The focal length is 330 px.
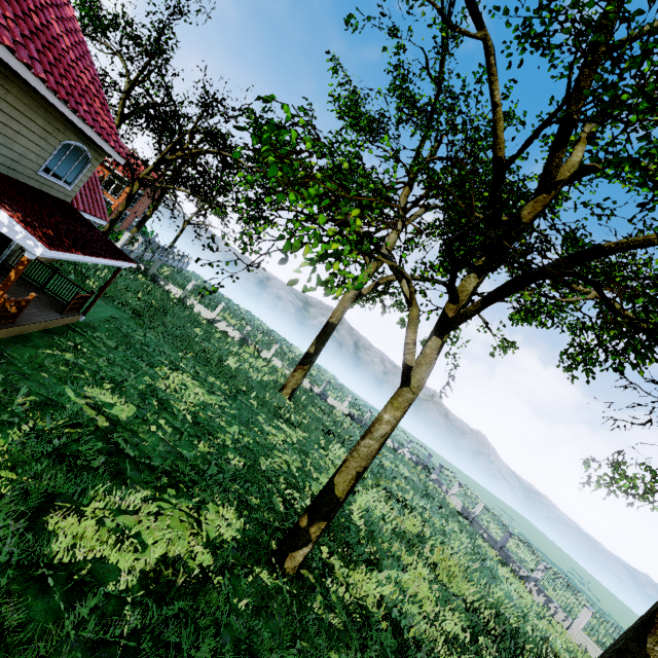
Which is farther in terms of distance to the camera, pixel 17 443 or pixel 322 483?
pixel 322 483

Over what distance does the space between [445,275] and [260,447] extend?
10.7 metres

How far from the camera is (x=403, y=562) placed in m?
13.4

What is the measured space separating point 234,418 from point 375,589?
858 centimetres

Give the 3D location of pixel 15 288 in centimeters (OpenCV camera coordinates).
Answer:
(-1083, -141, 1138)

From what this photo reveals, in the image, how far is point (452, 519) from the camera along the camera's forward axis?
26.2m

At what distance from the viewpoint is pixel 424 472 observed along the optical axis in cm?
3672

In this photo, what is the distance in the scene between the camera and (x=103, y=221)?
1753 centimetres

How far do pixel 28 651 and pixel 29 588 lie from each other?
941 mm

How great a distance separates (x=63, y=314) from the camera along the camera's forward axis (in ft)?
39.2

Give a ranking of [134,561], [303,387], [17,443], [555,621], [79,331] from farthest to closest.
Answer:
[303,387] → [555,621] → [79,331] → [17,443] → [134,561]

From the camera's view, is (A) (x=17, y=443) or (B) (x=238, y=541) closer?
(A) (x=17, y=443)

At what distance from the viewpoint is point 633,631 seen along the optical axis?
855 centimetres

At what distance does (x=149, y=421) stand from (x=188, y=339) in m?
11.2

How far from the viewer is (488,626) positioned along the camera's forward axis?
12.7 m

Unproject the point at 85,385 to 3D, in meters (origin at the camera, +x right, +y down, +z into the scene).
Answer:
(-7.26, 1.67, 9.82)

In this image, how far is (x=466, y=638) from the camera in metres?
11.0

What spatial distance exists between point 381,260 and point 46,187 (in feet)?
39.1

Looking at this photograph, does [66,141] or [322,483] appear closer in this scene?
[66,141]

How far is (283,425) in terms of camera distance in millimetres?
18734

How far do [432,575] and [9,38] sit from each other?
69.3 ft

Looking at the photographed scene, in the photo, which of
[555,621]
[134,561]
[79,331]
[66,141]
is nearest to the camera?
[134,561]

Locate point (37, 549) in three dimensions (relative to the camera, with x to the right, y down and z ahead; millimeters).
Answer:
(-4634, 3506, 5230)
